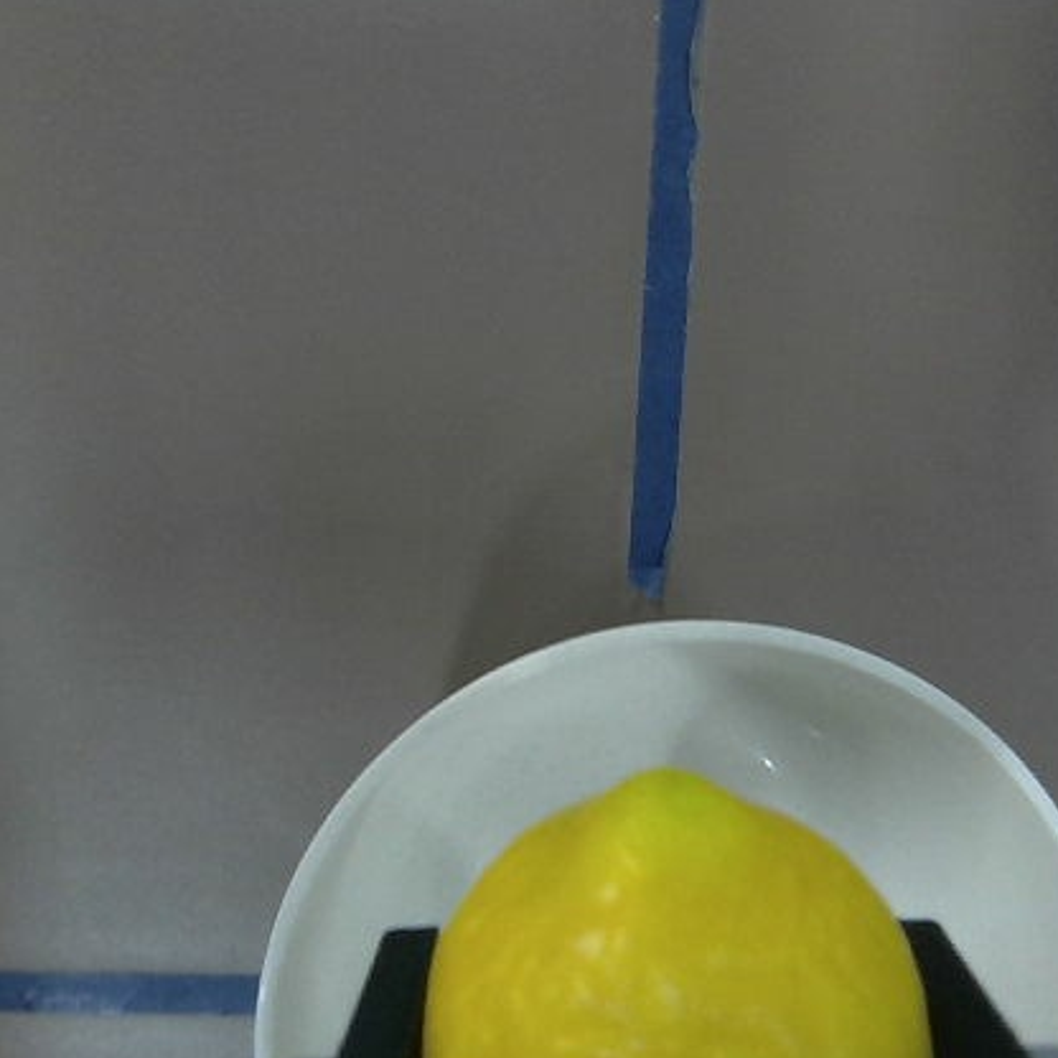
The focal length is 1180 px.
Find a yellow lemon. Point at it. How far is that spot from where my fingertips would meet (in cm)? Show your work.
Where the fingertips would meet: pixel (656, 983), depth ≈ 16.0 cm
Yellow lemon: pixel (675, 982), depth ≈ 13.0 cm
Forward = object depth − fingertip depth = 13.0 − 16.0 = -3.0 cm
Right of the fingertips ≈ 0.0 cm
Down from the fingertips ≈ -1.1 cm
Straight-line distance = √(forward² + right² + down²) = √((-3.0)² + 0.0² + (-1.1)²) = 3.2 cm
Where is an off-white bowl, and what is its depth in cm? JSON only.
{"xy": [804, 723], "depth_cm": 25.4}
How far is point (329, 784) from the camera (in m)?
0.27
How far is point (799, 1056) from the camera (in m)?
0.13
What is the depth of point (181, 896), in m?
0.28
